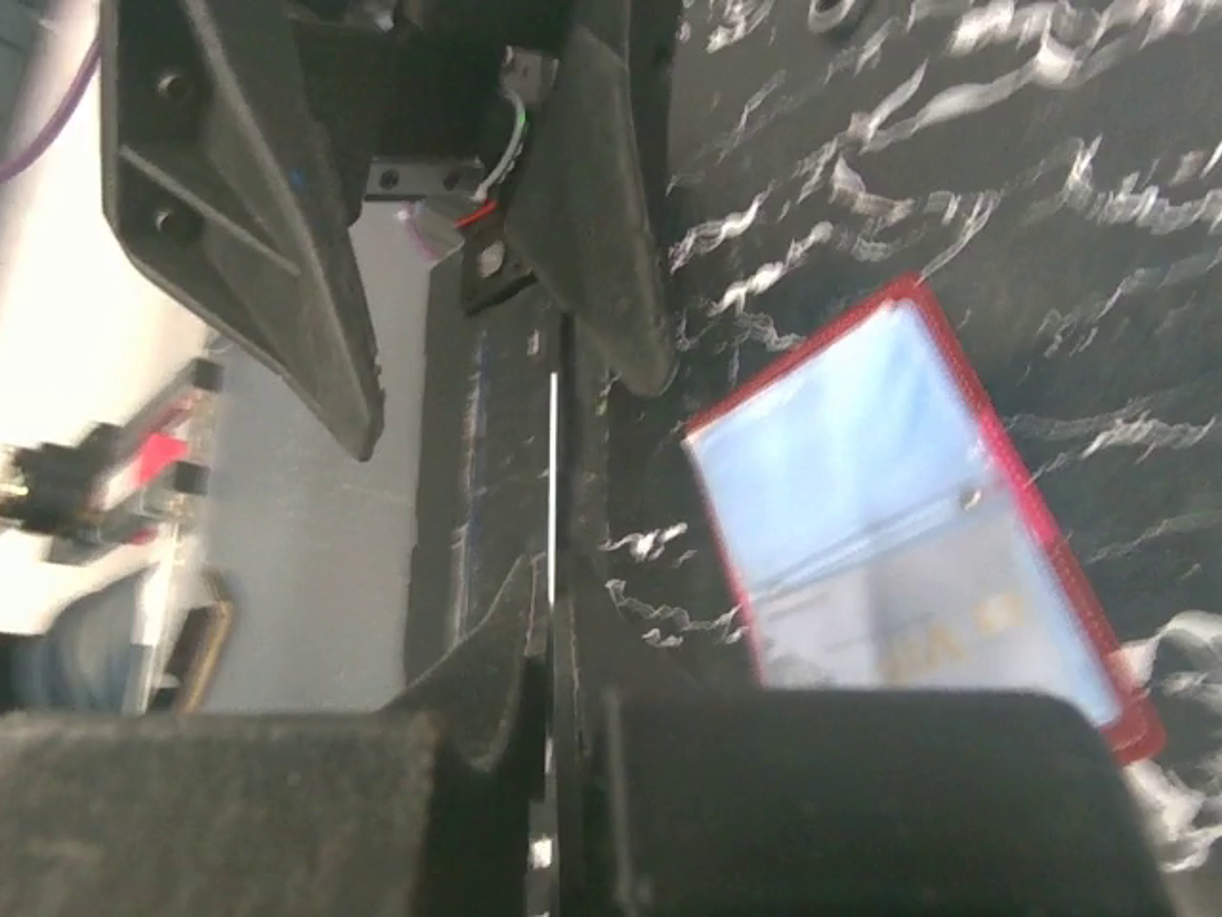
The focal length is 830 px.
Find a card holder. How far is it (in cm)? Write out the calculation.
Position in the image: (905, 574)
Edge pixels: (756, 663), (1045, 507)
Span in pixels = √((1045 − 756)² + (663 − 507)²) = 328 px
Actual span ≈ 10.1 cm
Distance from the camera = focal length × actual span ÷ span in pixels = 830 × 10.1 ÷ 328 = 25.6 cm
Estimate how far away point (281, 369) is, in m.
0.17
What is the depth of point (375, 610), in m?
0.49
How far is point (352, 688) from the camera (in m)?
0.49
